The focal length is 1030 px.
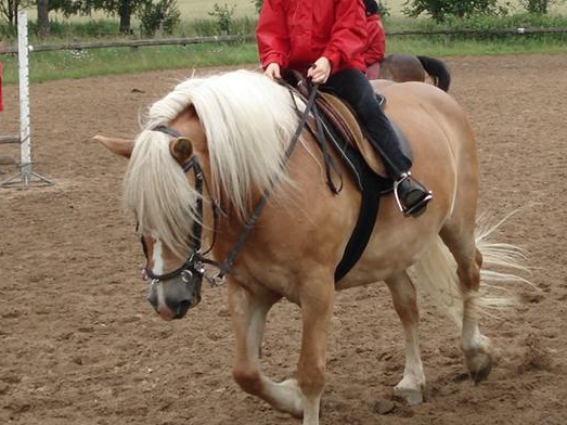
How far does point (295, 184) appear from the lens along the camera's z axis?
452 centimetres

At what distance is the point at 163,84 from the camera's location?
21.8 metres

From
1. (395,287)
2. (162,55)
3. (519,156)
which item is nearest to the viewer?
(395,287)

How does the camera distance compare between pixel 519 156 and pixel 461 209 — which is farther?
pixel 519 156

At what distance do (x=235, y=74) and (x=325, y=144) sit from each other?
527 mm

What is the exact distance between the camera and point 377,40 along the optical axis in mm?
9102

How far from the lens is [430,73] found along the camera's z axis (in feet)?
34.4

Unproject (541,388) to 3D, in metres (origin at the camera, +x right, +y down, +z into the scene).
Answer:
(1.40, 0.95, 5.59)

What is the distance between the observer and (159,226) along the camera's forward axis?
13.4ft

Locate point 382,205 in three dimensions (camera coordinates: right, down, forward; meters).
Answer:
(0.49, -0.04, 5.08)

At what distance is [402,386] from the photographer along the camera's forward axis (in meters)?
5.61

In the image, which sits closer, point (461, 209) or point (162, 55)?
point (461, 209)

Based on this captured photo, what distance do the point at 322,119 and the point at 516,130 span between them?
1094cm

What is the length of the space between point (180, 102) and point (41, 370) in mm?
2423

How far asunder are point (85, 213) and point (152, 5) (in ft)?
108

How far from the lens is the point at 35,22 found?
130ft

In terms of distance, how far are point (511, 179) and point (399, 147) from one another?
681 cm

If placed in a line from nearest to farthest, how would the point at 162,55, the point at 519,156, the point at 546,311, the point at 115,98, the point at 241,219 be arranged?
the point at 241,219
the point at 546,311
the point at 519,156
the point at 115,98
the point at 162,55

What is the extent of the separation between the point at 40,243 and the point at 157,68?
53.6 feet

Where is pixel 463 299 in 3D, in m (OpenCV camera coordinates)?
(1.05, 0.51, 6.00)

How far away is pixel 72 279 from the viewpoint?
26.8 ft

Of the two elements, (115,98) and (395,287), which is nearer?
(395,287)

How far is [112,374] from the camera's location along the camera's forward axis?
6.08 meters
